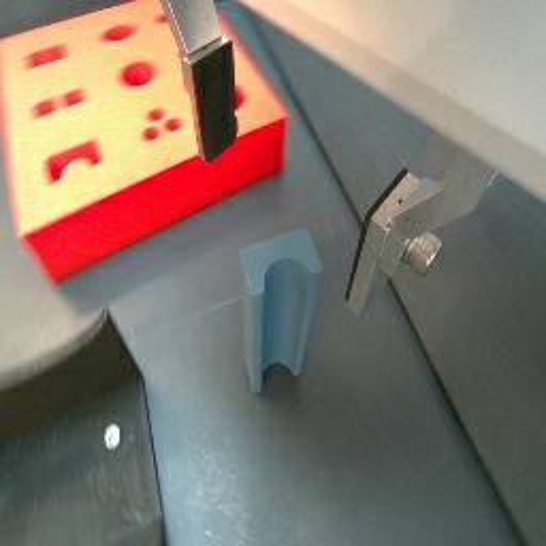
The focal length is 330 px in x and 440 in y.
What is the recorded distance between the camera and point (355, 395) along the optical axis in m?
0.243

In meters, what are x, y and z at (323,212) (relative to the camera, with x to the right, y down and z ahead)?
(0.054, -0.044, 0.321)

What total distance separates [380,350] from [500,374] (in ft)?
0.254

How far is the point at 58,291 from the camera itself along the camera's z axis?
0.906 feet

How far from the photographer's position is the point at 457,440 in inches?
9.09

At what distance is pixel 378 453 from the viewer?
8.92 inches

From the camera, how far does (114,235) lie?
282 millimetres

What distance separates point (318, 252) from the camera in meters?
0.300

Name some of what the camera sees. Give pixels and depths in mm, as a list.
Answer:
- red board (129, 129): 291 mm

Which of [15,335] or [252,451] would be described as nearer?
[252,451]

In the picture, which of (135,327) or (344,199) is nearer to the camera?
(135,327)

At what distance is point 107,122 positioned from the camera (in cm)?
29.4

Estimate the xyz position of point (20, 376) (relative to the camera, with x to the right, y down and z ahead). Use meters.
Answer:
(-0.139, 0.044, 0.186)

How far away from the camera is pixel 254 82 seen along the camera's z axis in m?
0.326

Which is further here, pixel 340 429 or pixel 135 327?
pixel 135 327

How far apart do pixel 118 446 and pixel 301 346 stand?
0.429 ft

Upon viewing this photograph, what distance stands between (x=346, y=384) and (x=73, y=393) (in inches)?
7.38

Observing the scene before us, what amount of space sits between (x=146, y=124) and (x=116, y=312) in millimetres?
126
